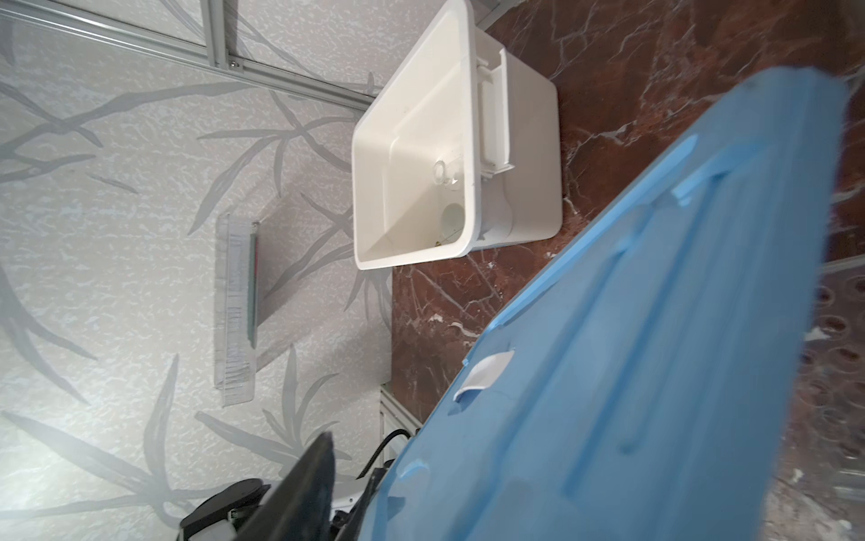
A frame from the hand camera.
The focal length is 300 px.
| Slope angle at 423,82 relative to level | 87° |
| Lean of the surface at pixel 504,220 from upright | 7° |
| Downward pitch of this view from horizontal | 33° |
